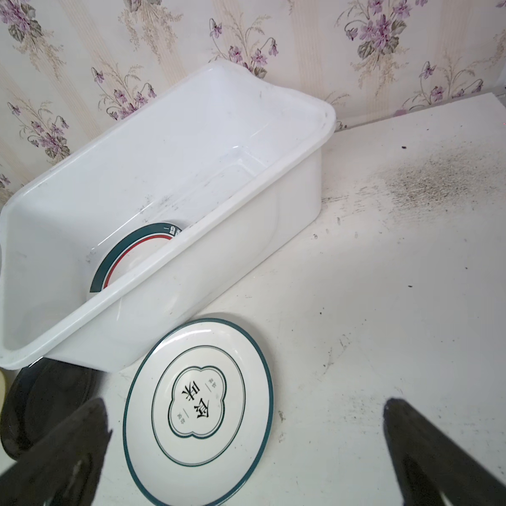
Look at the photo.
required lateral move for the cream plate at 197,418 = left
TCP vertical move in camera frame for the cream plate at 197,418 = down
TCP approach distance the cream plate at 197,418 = 146 millimeters
